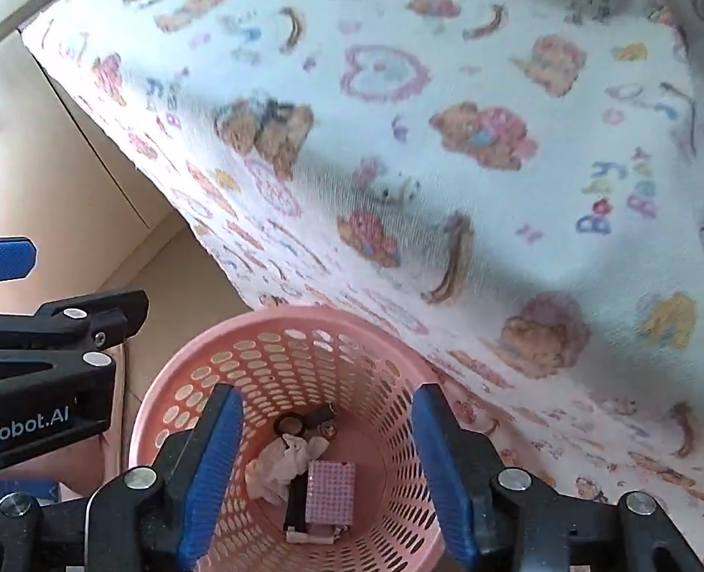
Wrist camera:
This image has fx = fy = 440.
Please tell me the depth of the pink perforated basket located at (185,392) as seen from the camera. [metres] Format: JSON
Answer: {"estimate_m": 0.335}
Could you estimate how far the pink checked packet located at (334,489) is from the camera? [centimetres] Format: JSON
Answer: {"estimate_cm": 44.8}
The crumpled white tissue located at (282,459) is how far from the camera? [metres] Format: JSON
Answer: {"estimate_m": 0.472}
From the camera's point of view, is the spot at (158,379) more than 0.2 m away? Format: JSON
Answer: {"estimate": true}
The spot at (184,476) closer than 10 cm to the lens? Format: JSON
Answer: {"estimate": true}
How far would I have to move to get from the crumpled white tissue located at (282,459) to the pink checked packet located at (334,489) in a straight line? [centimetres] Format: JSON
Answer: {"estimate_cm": 6.9}
